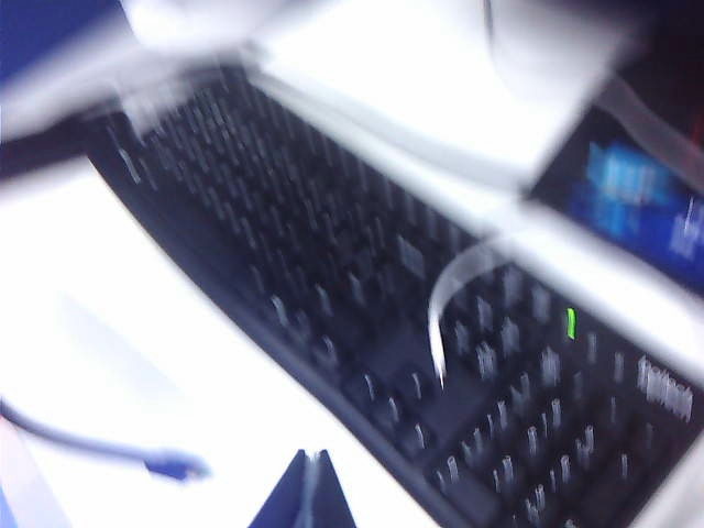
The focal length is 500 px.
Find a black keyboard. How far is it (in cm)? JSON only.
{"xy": [556, 426], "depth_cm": 26.2}
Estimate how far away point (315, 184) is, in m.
0.37
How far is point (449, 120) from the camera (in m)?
0.41
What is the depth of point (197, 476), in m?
0.34
